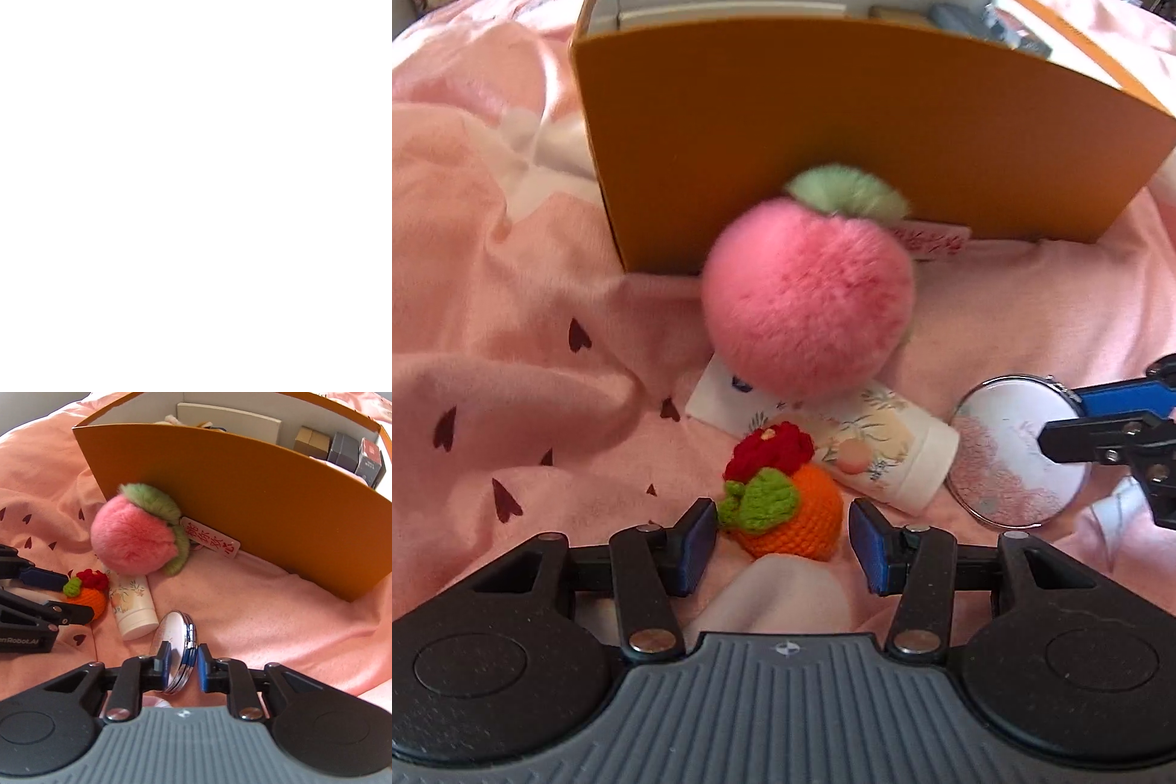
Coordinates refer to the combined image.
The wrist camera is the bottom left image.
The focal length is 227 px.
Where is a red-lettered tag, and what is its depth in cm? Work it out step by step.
Location: (210, 541)
Opposite edges: (183, 526), (237, 551)
Apparent span = sqrt((237 - 183)^2 + (551 - 526)^2) = 60 px
Real span ≈ 5.6 cm
Depth = focal length * real span / apparent span = 227 * 5.6 / 60 = 21.2 cm
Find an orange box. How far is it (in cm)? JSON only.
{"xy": [264, 492], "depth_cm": 13.2}
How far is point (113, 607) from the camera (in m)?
0.214
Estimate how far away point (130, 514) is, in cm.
17.0
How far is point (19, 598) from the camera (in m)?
0.124
